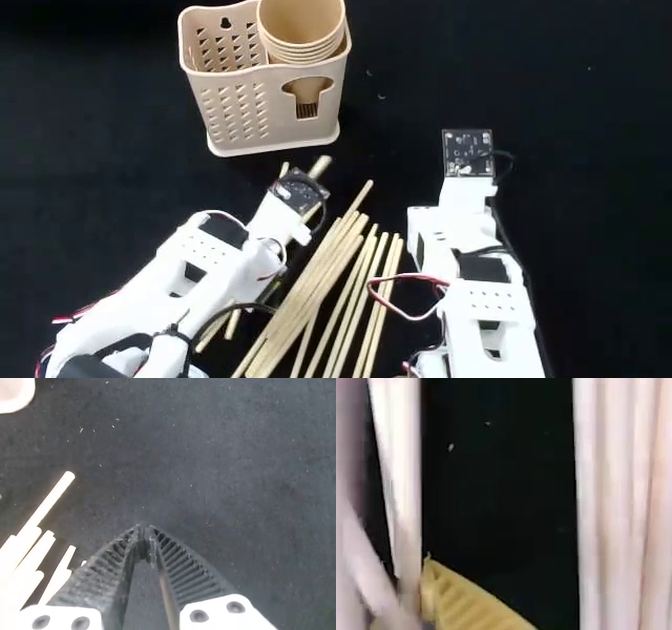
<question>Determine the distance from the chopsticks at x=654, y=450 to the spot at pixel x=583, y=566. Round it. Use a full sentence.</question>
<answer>The Euclidean distance from the chopsticks at x=654, y=450 to the spot at pixel x=583, y=566 measures 4cm.</answer>
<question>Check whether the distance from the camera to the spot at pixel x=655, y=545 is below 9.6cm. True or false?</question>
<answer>False.</answer>
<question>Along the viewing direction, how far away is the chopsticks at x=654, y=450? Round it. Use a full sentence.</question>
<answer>From the viewpoint of this photo, the chopsticks at x=654, y=450 are 14cm away.</answer>
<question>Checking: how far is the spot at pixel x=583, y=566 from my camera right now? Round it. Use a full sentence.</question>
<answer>The distance from the camera to the spot at pixel x=583, y=566 is 13cm.</answer>
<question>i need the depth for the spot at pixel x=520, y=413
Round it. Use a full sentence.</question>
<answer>The depth of the spot at pixel x=520, y=413 is 11cm.</answer>
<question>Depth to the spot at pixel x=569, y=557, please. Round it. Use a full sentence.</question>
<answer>From the viewpoint of this photo, the spot at pixel x=569, y=557 is 12cm away.</answer>
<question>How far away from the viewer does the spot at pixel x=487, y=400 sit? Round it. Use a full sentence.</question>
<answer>The scene depth at the spot at pixel x=487, y=400 is 11cm.</answer>
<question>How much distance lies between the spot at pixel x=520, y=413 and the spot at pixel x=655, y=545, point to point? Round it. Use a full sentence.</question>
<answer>The distance separating the spot at pixel x=520, y=413 and the spot at pixel x=655, y=545 is roughly 6cm.</answer>
